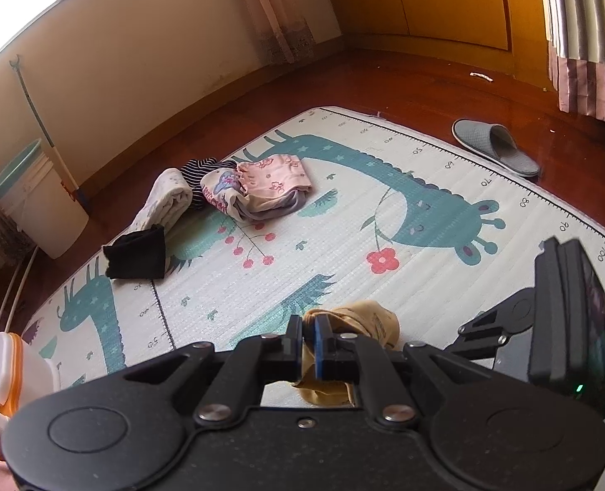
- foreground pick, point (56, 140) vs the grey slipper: grey slipper
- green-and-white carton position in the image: No green-and-white carton in view
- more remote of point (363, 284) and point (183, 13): point (183, 13)
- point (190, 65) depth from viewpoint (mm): 1302
